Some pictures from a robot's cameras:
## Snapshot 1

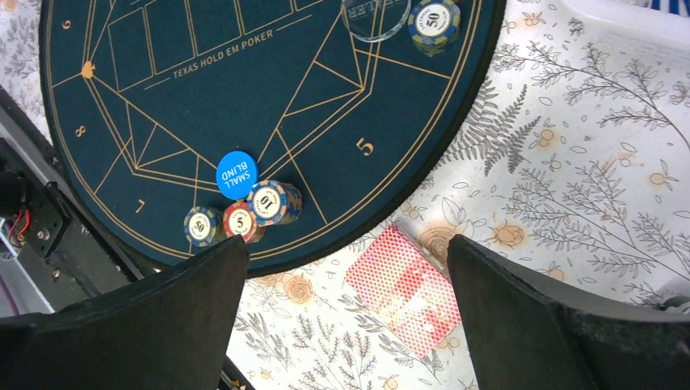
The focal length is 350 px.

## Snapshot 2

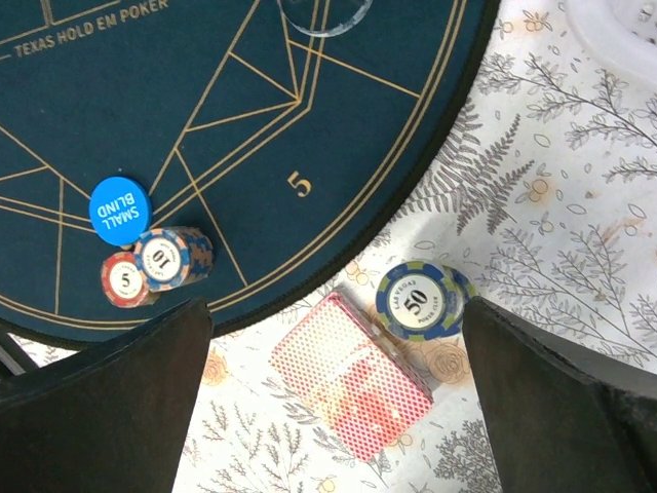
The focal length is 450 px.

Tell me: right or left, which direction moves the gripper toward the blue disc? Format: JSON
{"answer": "left"}
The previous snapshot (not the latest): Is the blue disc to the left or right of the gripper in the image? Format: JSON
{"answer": "left"}
